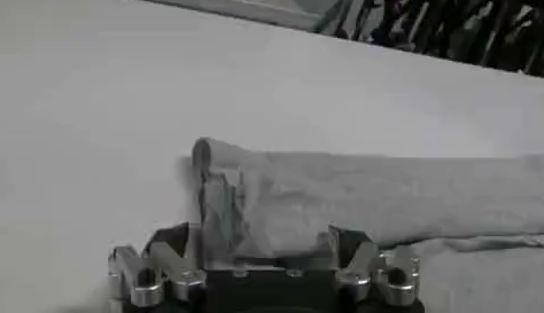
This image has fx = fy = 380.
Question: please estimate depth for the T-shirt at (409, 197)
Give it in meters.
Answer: 0.313 meters.

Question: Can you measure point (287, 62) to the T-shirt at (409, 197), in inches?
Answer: 11.1 inches.

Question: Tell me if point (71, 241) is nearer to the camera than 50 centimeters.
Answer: Yes.

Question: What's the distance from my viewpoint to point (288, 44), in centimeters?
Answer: 59.3 centimeters.

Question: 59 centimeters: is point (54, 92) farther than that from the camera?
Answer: No.

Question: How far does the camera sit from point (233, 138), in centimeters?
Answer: 33.0 centimeters.

